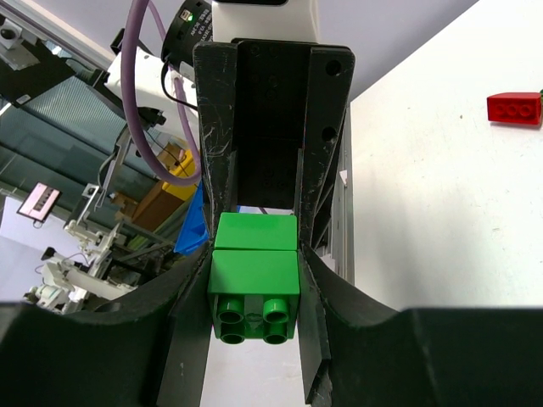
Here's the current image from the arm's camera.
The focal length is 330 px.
- does the red studded plastic brick at pixel (x=519, y=108) fall within 90 centimetres of gripper tips
- Yes
- Estimate the camera's range to the green brick at pixel (x=242, y=231).
- Around 13.3 centimetres
- I need to line up with the green brick at pixel (x=242, y=231). How far sideways?
- Left by 0.5 centimetres
